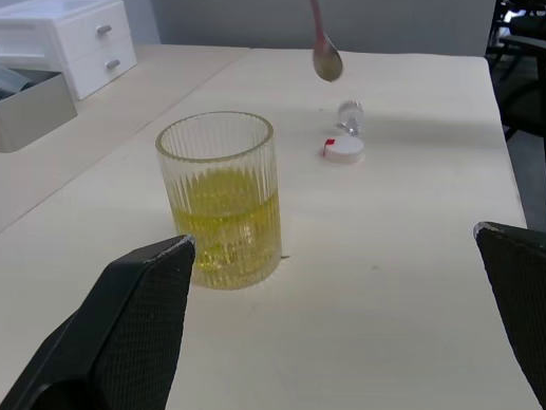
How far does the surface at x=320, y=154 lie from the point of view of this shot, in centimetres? 41.1 cm.
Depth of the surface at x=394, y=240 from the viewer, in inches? 11.7 in.
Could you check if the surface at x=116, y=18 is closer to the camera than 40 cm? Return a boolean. False
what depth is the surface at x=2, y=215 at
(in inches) 14.2 in.
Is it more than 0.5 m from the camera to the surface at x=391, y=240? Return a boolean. False
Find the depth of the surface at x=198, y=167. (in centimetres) 22.8 cm.
